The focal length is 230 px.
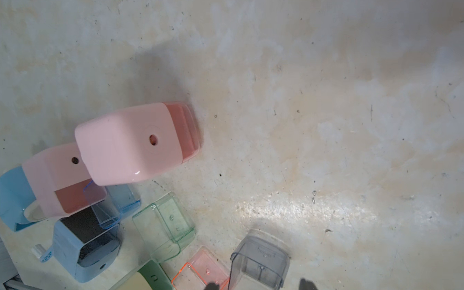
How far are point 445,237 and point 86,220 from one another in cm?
39.1

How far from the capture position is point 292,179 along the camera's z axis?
206 millimetres

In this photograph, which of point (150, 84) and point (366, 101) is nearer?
point (366, 101)

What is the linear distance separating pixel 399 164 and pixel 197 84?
0.186m

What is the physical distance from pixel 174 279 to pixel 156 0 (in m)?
0.315

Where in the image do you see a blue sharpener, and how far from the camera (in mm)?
[86,251], 330 mm

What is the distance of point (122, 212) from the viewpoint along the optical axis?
320 millimetres

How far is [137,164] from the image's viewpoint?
0.186m

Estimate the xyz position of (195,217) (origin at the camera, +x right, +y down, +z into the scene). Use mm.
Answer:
(-42, 81, 280)

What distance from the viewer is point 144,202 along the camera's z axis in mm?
316

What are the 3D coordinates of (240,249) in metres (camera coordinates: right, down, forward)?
(0.010, 0.095, 0.222)

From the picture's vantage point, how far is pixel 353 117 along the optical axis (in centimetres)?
16.8

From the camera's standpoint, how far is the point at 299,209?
0.210 m

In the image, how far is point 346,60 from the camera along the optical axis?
162mm

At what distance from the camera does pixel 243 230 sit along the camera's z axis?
24.9 centimetres

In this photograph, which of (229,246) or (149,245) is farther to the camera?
(149,245)

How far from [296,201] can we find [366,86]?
0.109 m

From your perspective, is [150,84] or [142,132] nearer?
[142,132]
